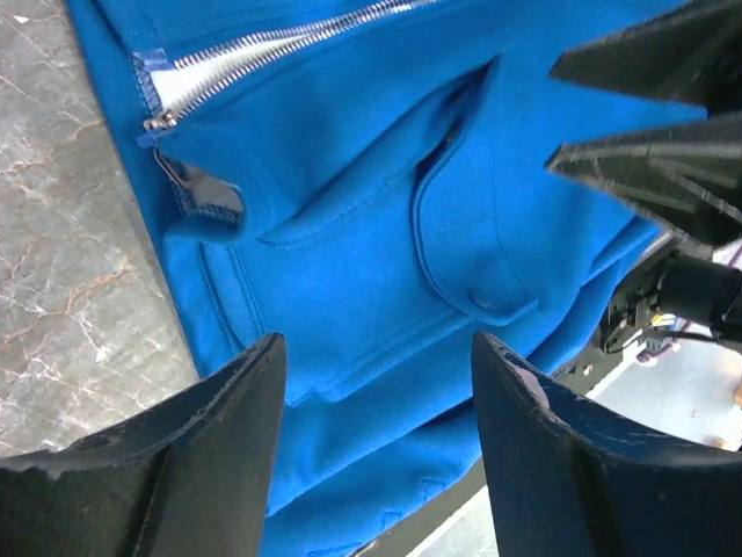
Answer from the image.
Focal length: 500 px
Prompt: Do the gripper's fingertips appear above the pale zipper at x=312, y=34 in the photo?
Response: no

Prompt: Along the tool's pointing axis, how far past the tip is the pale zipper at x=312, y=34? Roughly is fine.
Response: about 6 inches

